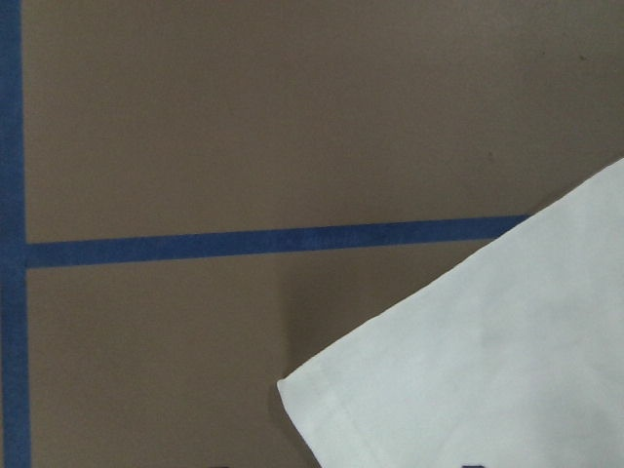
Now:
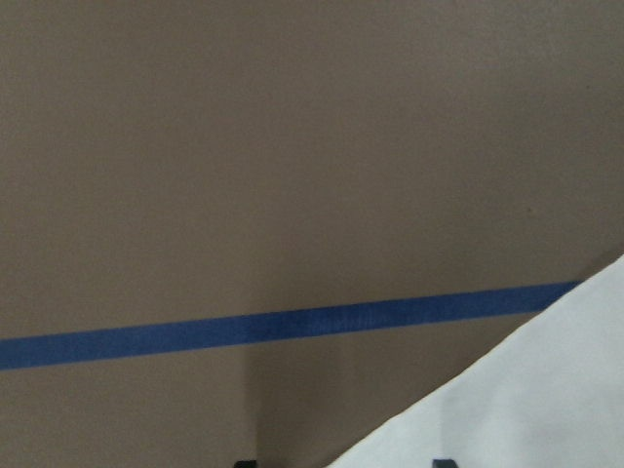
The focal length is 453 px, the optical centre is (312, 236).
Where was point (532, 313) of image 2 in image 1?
[489, 239]
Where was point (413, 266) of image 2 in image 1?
[392, 197]
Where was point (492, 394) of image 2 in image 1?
[454, 303]
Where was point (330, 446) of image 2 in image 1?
[319, 339]
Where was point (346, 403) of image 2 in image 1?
[333, 305]
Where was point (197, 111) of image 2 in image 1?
[215, 62]
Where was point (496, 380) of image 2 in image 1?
[457, 292]
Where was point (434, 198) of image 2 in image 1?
[411, 141]
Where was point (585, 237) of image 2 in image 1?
[536, 178]
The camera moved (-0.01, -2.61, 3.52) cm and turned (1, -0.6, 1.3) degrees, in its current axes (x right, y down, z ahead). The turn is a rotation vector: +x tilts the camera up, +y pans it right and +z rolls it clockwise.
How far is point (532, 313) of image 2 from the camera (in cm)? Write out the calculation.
In image 1: (489, 239)
Lens distortion: small
Corrected for the turn = (489, 239) rotated by (-1, 0.6, -1.3) degrees = (495, 243)
Parallax in y = 243 - 313 = -70 px
Pixels from centre = 243 - 236 = 7 px
Depth = (focal length × move down - pixels from centre × move ahead) / parallax = (453 × (-2.61) - 7 × 3.52) / (-70) = (-1182.33 - 24.64) / (-70) = -1206.97 / (-70) = 17.2 cm
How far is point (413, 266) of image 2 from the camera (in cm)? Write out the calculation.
In image 1: (392, 197)
Lens distortion: small
Corrected for the turn = (392, 197) rotated by (-1, 0.6, -1.3) degrees = (396, 203)
Parallax in y = 203 - 266 = -63 px
Pixels from centre = 203 - 236 = -33 px
Depth = (focal length × move down - pixels from centre × move ahead) / parallax = (453 × (-2.61) - (-33) × 3.52) / (-63) = (-1182.33 - (-116.16)) / (-63) = -1066.17 / (-63) = 16.9 cm
